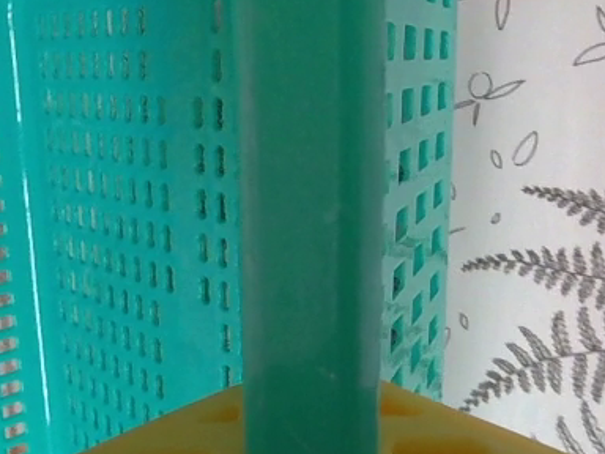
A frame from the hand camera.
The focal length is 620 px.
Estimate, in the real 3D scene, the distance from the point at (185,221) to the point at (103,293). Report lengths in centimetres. 5.7
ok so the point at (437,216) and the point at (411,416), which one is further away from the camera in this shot point at (437,216)
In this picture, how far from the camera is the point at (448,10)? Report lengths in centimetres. 14.3
